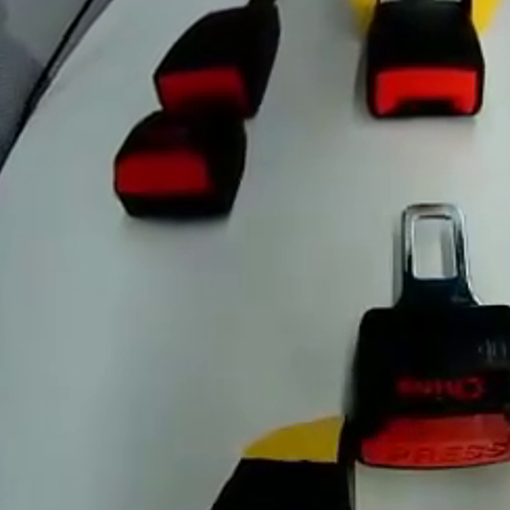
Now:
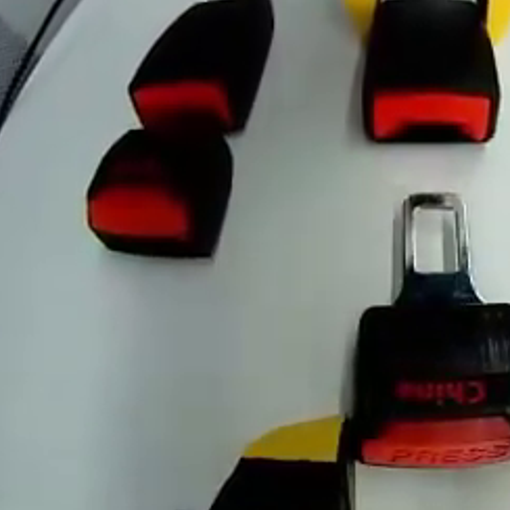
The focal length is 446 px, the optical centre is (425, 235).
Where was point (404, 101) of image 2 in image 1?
[402, 77]
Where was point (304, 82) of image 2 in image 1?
[310, 75]
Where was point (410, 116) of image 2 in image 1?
[408, 91]
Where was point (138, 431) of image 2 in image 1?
[149, 382]
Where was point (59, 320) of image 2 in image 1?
[77, 286]
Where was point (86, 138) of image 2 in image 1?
[108, 130]
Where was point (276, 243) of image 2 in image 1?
[288, 205]
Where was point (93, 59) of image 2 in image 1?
[112, 64]
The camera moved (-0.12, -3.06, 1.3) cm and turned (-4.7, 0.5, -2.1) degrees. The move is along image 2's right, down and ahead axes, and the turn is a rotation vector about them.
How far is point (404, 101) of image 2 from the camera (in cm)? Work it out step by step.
Same point in image 1: (402, 77)
Lens distortion: too large to triangulate
Depth by eye ~ 15.5 cm
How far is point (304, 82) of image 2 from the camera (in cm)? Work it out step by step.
Same point in image 1: (310, 75)
Lens distortion: too large to triangulate
Depth by eye ~ 19.0 cm
